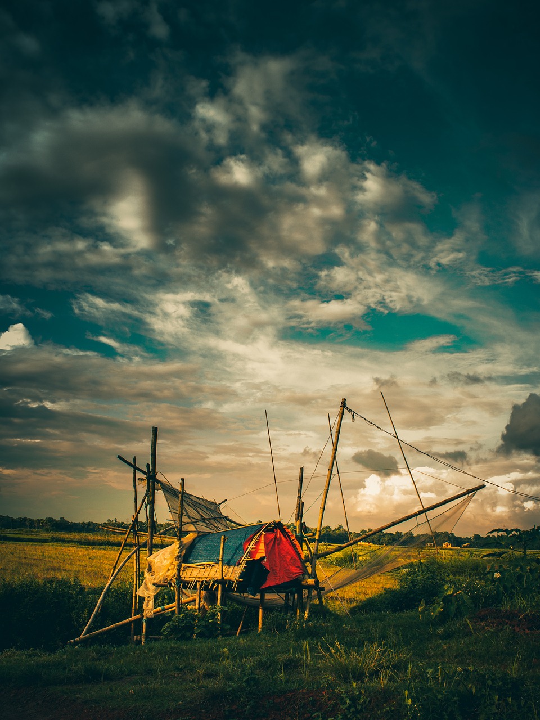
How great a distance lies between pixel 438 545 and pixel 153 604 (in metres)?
8.89

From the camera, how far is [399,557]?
13.3 metres

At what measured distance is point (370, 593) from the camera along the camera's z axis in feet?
65.5

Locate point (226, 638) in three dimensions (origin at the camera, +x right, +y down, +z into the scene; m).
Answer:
(-1.05, 6.72, 10.64)

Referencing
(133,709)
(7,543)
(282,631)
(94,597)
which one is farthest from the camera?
(7,543)

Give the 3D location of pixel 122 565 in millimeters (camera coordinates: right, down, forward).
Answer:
(-4878, 6773, 14570)

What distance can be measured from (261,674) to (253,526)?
22.0 ft

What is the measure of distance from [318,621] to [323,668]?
15.2 ft

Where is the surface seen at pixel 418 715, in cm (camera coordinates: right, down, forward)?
(159, 380, 471)

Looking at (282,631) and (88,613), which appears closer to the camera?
(282,631)

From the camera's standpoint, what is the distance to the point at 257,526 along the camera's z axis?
522 inches

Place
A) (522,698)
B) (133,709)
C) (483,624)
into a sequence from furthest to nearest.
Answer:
(483,624)
(133,709)
(522,698)

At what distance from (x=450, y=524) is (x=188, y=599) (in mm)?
8236

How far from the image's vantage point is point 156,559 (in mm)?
14477

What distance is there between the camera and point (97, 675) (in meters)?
7.68

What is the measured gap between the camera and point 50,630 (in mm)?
14391

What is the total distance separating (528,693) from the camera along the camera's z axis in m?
4.91

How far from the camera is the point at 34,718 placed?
20.2 ft

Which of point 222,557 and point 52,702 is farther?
point 222,557

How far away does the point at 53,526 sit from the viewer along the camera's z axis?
57.6m

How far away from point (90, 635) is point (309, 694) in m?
10.7

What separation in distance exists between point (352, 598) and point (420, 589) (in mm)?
4950
